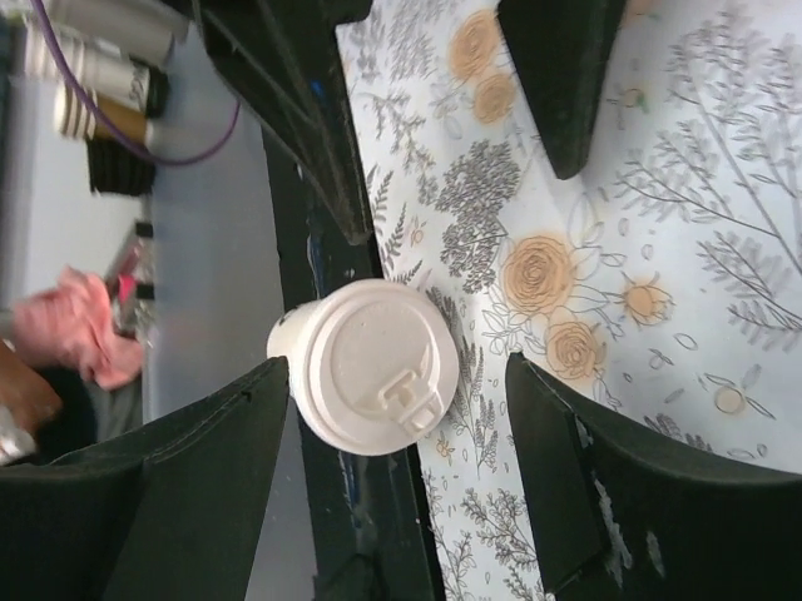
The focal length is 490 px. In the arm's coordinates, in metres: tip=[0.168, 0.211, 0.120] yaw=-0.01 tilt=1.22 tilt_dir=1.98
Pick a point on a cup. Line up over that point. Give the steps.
Cup: at (369, 349)
Where the gripper would land: (579, 374)
Gap right in the image ≈ -0.076 m
Gap up in the image ≈ 0.012 m
Image right, in the arm's axes = (cos(yaw), sin(yaw)) = (cos(-0.01), sin(-0.01)) = (1.000, -0.010)
Image up, in the arm's axes = (-sin(yaw), cos(yaw)) = (0.010, 1.000)
Move = gap right * image right + gap up * image up = -0.076 * (1.000, -0.010) + 0.012 * (0.010, 1.000) = (-0.076, 0.013) m
Goal = tip + move = (0.168, 0.211) + (-0.076, 0.013) = (0.092, 0.224) m
Distance to move = sqrt((-0.076)^2 + 0.013^2) = 0.077 m
Lined up before moving (within 0.02 m)? 0.077 >= 0.02, so no
